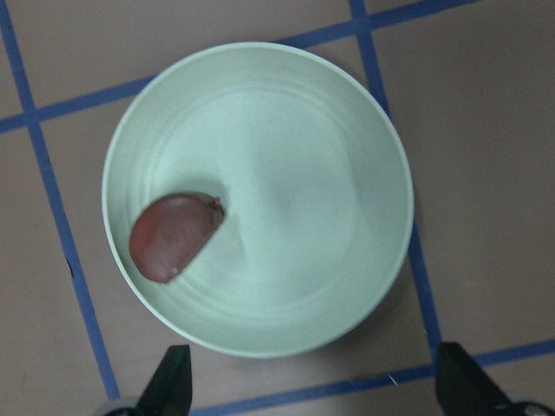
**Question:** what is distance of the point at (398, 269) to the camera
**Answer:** 25.5 cm

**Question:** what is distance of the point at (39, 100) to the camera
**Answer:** 28.5 cm

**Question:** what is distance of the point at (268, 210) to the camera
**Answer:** 27.4 cm

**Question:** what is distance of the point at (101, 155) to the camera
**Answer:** 28.5 cm

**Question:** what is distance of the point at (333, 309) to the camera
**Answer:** 27.2 cm

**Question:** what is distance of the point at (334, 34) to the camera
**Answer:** 26.4 cm

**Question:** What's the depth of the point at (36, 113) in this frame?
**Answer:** 28.6 cm

